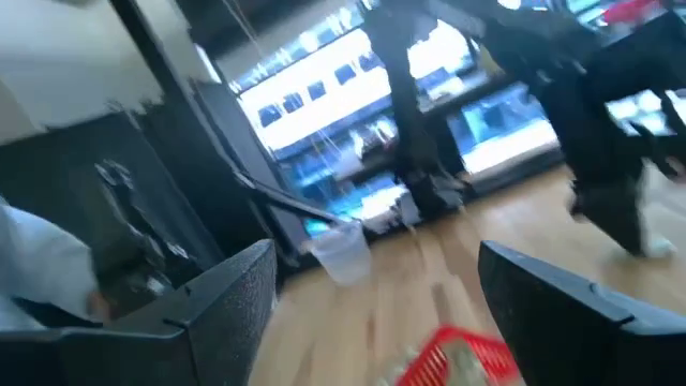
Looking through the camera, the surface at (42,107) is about 203.6 cm away.
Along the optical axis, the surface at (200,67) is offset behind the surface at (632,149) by 284.3 cm.
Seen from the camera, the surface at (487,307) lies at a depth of 42.7 cm.
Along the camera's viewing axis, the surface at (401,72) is 58.6 cm out.
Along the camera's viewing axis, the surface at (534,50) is 37.0 cm out.
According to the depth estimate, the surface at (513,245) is 51.8 cm from the camera.
